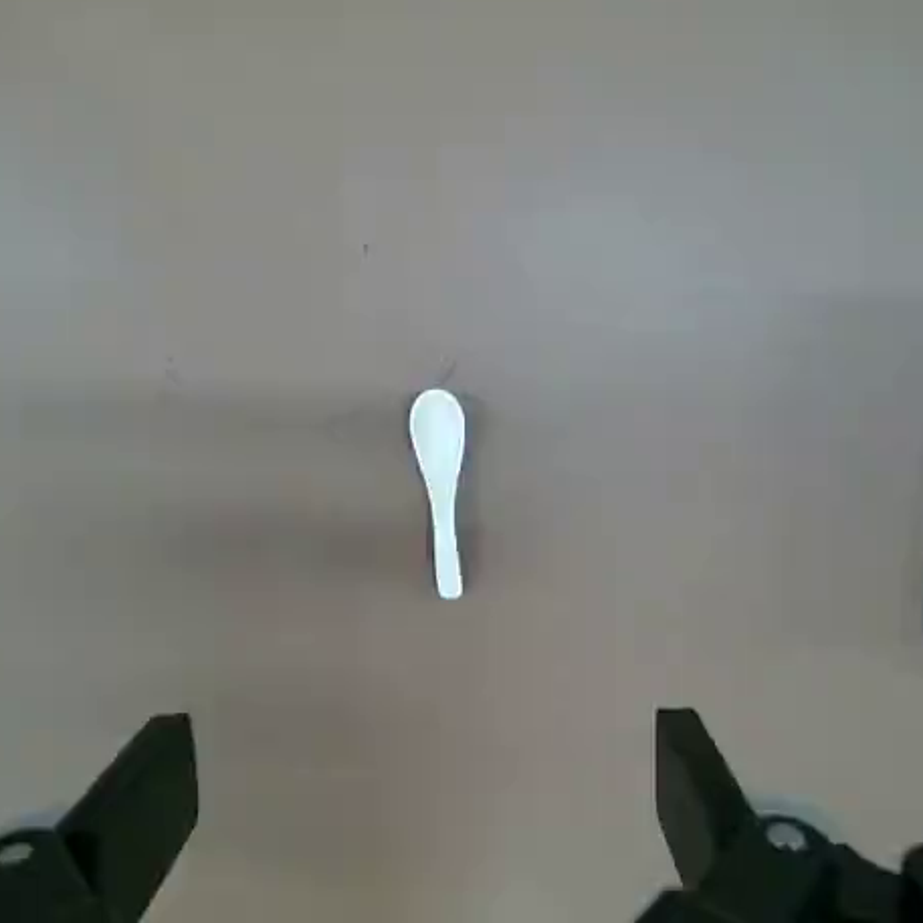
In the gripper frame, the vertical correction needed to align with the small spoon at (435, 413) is 0.032m up.
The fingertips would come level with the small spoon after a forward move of 0.363m.
